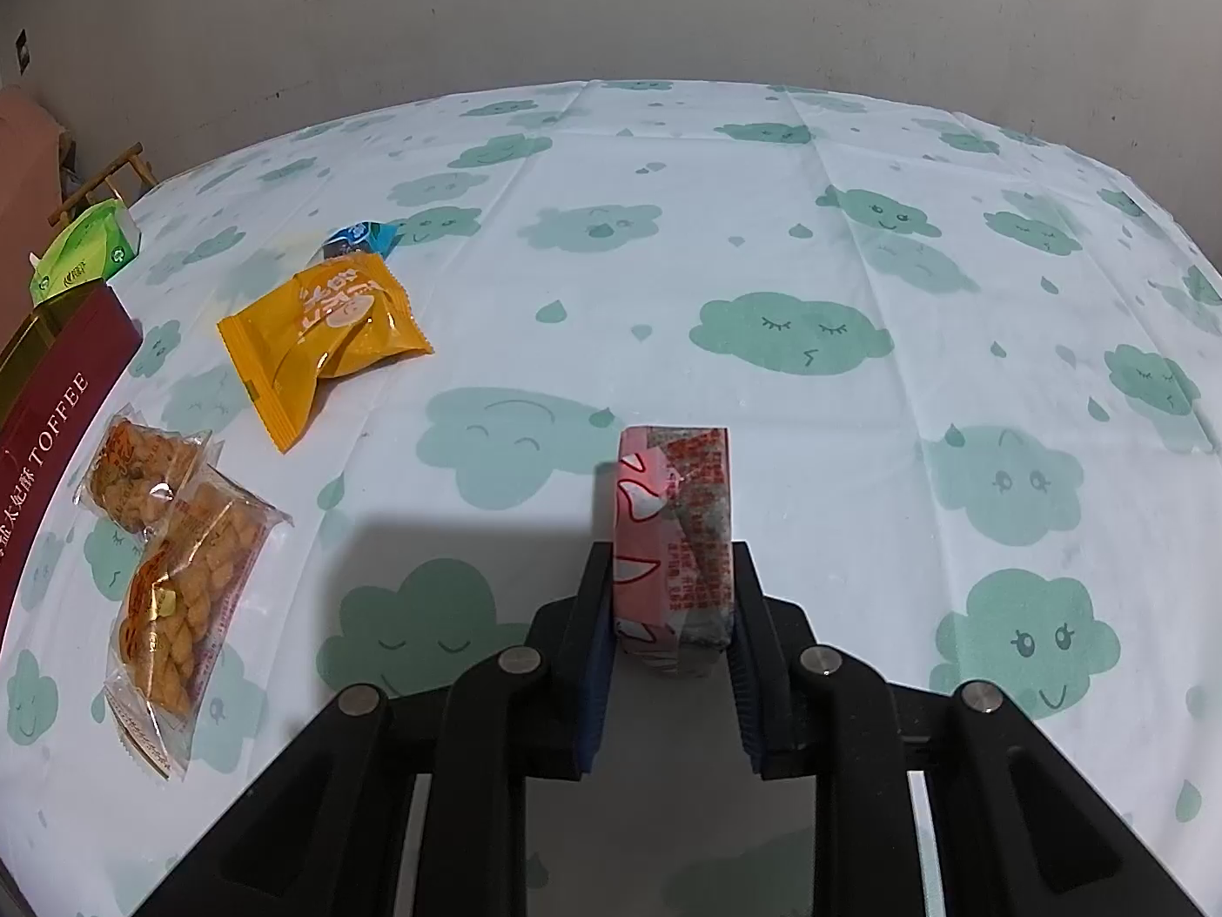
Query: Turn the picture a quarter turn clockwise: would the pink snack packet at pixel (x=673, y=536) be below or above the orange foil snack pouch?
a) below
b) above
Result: a
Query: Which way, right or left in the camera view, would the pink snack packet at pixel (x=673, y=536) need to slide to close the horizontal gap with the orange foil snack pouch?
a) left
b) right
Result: a
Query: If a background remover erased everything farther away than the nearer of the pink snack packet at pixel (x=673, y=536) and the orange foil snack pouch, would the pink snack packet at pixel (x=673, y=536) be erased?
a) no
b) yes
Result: a
